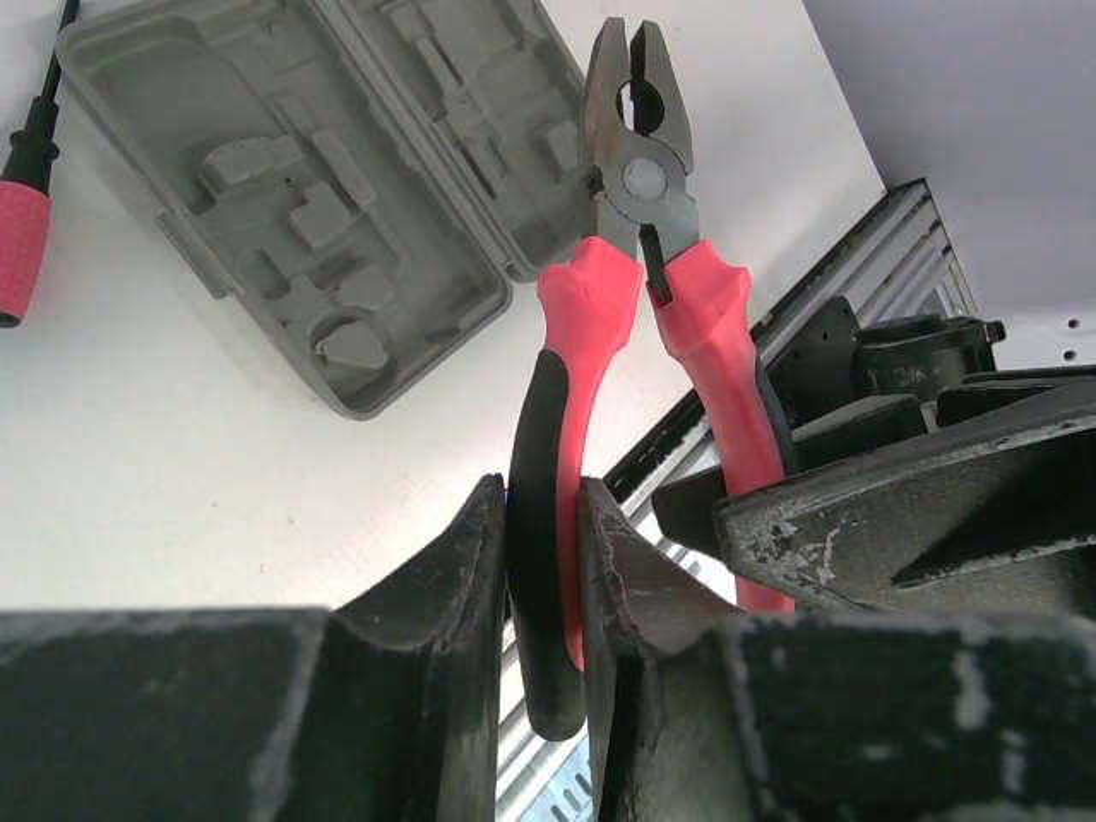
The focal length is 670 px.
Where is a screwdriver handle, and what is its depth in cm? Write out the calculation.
Position in the image: (24, 206)
Edge pixels: (25, 185), (25, 315)
Span in the image = 315 - 185 = 130 px
True span ≈ 5.2 cm
Distance = focal length · true span / span in the image = 670 · 5.2 / 130 = 26.8 cm
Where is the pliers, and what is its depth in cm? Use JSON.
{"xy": [641, 204], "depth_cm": 14.7}
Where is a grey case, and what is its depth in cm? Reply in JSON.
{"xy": [360, 163], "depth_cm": 34.6}
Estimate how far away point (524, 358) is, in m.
0.401
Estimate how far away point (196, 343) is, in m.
0.305
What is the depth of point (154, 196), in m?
0.301
